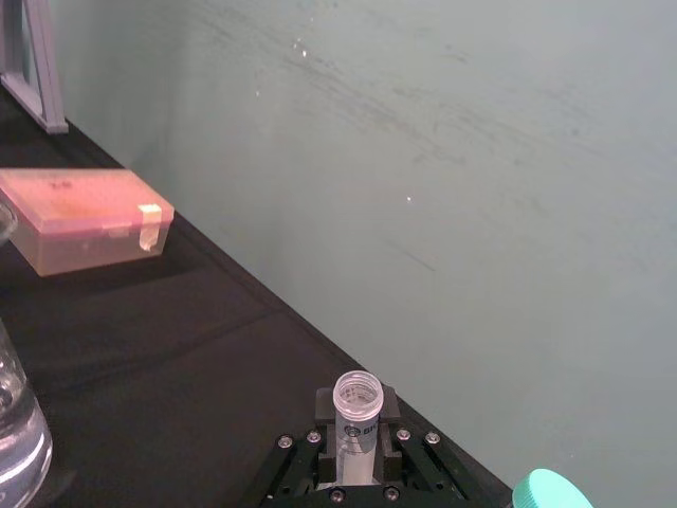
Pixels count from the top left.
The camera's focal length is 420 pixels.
Q1. From the camera's point of view, is pixel [589, 52] more than 0.92 m away? Reply YES or NO.
A1. NO

Q2. test tube visible? Reply YES or NO.
A2. YES

Q3. What is the depth value of pixel [343, 359]? [m] No need to be exact.
A3. 0.40 m

